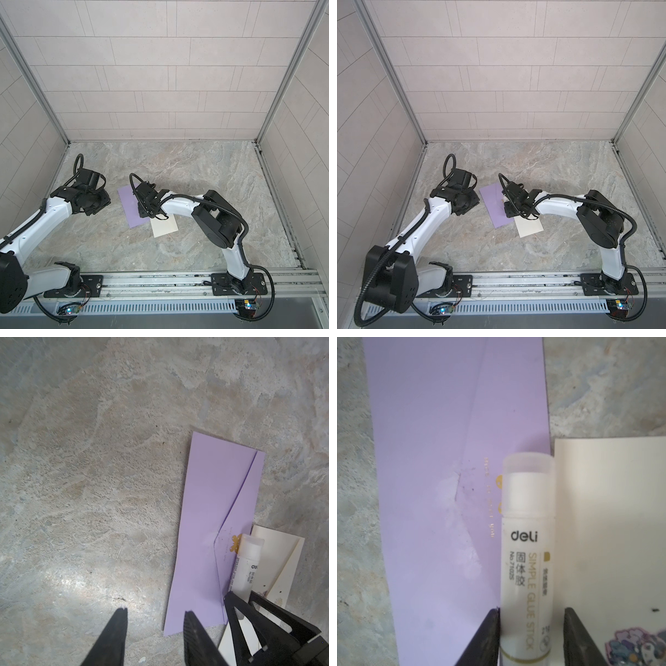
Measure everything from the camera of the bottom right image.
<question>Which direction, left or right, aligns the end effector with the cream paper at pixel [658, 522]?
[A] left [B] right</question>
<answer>[B]</answer>
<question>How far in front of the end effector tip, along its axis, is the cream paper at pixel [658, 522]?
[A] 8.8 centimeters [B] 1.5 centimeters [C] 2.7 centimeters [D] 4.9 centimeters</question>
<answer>[B]</answer>
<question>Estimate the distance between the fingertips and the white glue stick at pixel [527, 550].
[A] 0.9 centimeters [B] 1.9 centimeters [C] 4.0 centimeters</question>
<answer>[C]</answer>
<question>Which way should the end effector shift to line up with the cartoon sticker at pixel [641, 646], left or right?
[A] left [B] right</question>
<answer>[B]</answer>
